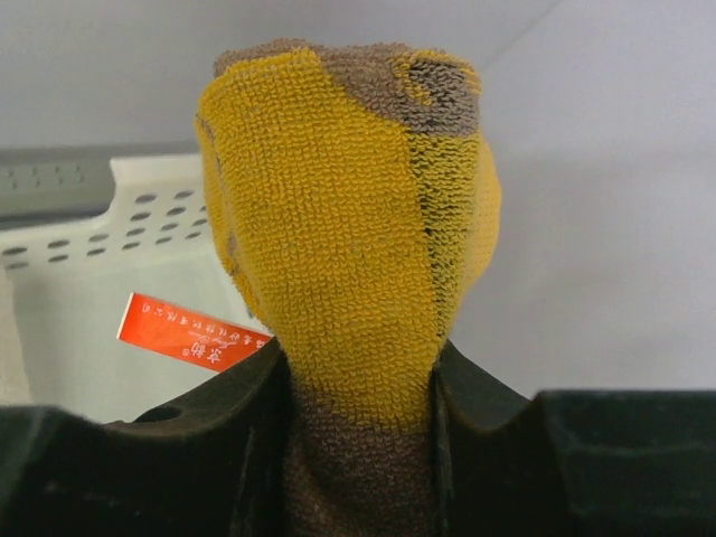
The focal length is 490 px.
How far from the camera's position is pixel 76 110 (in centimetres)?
17.3

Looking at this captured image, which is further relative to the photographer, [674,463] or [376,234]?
[376,234]

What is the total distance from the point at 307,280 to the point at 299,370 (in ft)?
0.054

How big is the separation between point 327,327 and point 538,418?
50mm

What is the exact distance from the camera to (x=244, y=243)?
79 mm

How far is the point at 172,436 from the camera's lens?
4.4 centimetres

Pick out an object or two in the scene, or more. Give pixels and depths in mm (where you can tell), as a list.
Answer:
- red label (192, 331)
- mustard-yellow towel (349, 214): 76 mm

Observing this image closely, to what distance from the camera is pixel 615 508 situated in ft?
0.094

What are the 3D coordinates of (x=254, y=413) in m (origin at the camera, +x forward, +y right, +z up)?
(0.074, -0.015, -0.022)

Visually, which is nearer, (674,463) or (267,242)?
(674,463)

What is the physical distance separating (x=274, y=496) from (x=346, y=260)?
0.133 ft

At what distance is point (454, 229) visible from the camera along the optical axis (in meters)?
0.079

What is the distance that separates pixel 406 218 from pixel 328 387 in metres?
0.031

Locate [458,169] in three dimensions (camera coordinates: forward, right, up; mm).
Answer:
(77, 16, 16)

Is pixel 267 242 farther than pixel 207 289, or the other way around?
pixel 207 289

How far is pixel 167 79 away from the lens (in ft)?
0.578

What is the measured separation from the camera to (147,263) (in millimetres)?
246

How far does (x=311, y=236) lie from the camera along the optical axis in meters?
0.076
